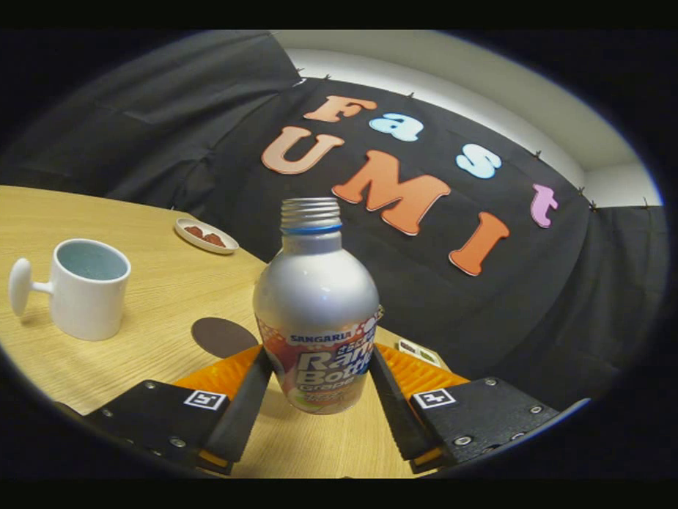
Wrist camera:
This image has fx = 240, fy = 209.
In terms of distance to the camera, which is greater: the spot at 358,235 or the spot at 175,359?
the spot at 358,235
Find the distance between the bottle at 316,313 and the spot at 482,224.
0.934 metres
distance from camera to the spot at 360,345?
0.109 metres
